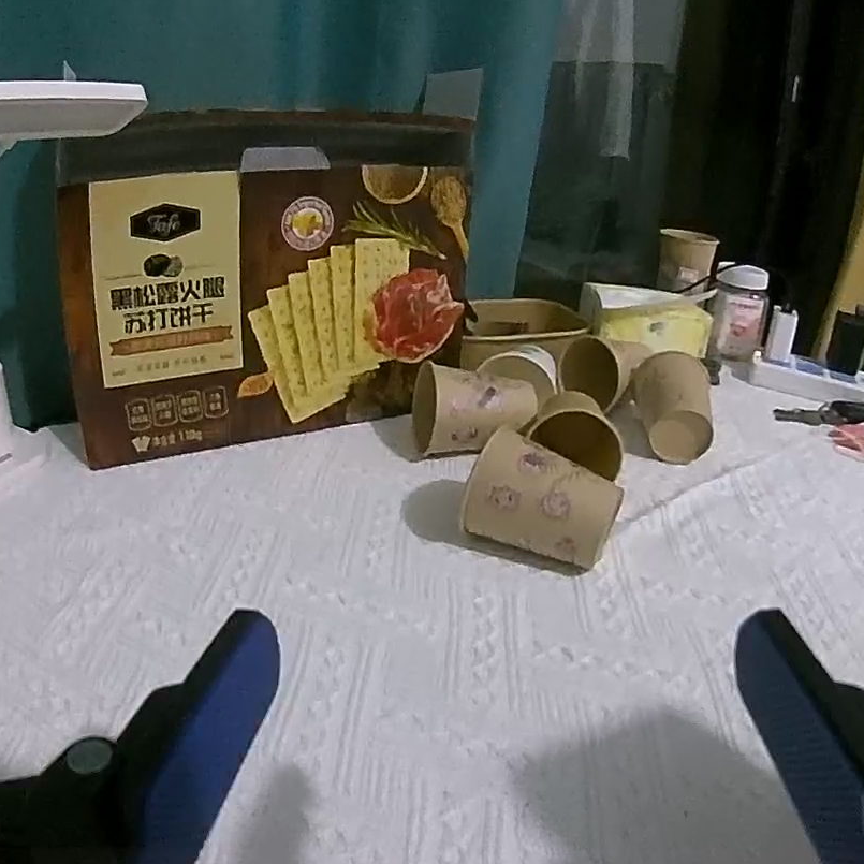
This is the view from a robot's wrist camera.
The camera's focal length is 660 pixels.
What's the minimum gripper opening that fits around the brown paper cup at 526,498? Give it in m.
0.059

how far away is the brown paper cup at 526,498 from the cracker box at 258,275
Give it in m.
0.255

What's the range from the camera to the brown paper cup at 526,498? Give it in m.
0.377

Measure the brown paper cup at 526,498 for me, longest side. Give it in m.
0.086

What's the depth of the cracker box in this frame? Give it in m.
0.447

